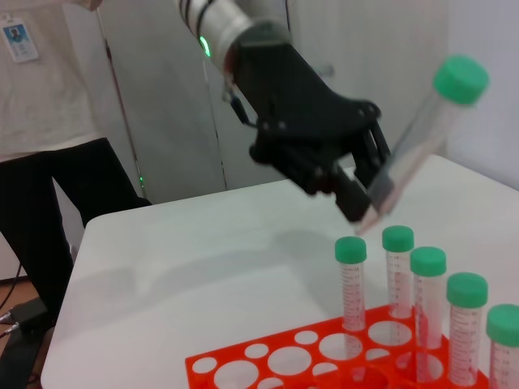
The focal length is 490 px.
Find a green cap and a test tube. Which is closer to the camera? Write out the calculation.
Green cap: pixel (503, 316), depth ≈ 25.0 cm
Test tube: pixel (467, 288), depth ≈ 27.8 cm
Depths: 25.0 < 27.8
Answer: green cap
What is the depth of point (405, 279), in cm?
36.0
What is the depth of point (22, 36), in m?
1.299
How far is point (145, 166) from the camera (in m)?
2.123
